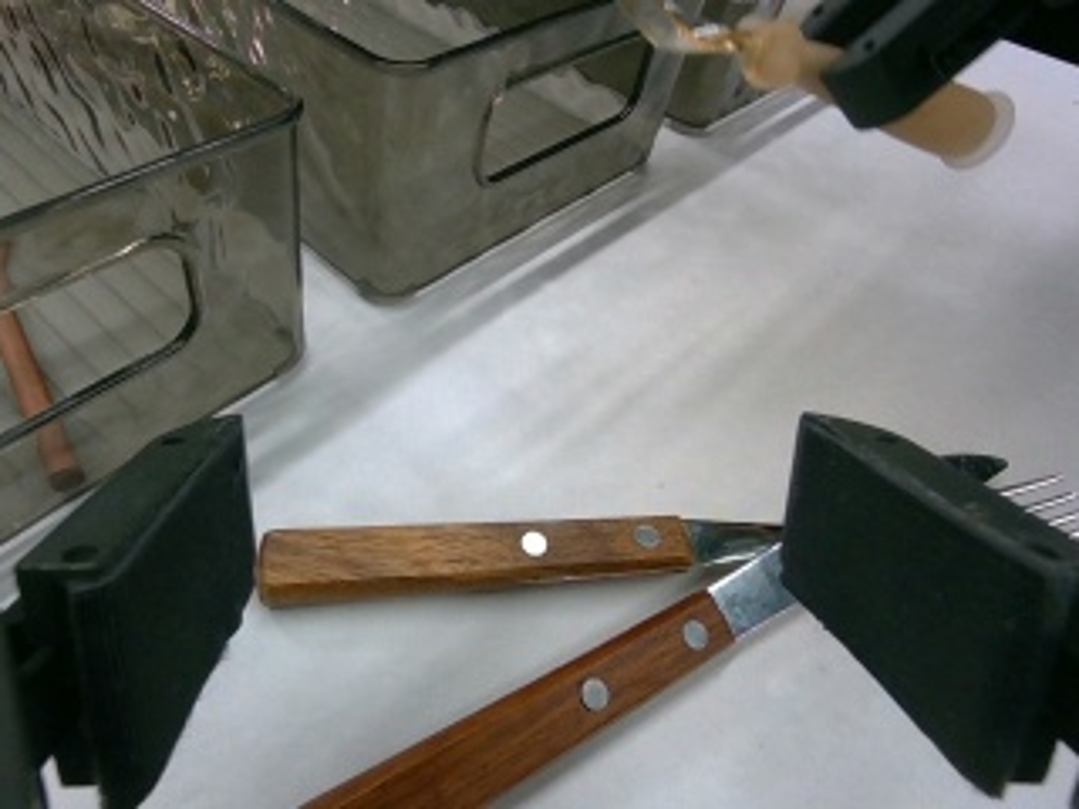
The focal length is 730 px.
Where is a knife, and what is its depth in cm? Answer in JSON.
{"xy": [325, 564], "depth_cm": 15.9}
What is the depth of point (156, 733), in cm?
7.3
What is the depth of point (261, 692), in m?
0.15
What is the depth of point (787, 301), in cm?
25.5
